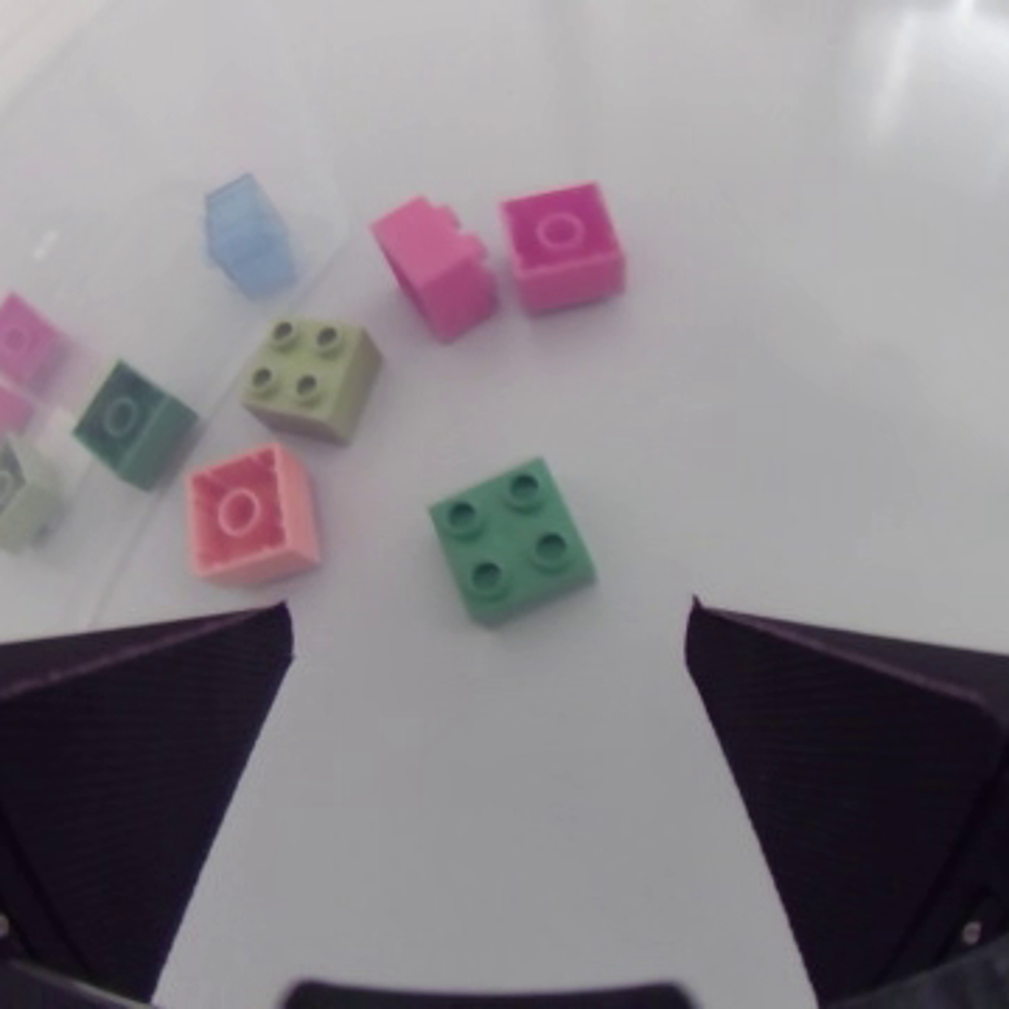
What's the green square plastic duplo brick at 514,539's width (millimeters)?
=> 30 millimeters.
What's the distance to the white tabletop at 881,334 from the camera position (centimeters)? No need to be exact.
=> 17 centimeters.
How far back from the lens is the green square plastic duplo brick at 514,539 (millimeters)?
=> 149 millimeters.
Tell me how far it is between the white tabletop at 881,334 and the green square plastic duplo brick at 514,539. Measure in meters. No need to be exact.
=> 0.13 meters.
